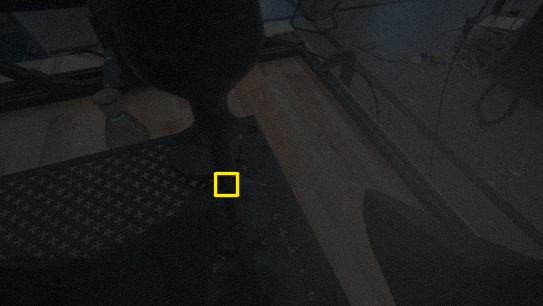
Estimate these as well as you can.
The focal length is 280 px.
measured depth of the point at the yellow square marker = 8 cm
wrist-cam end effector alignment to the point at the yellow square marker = Left by 2 cm and up by 2 cm
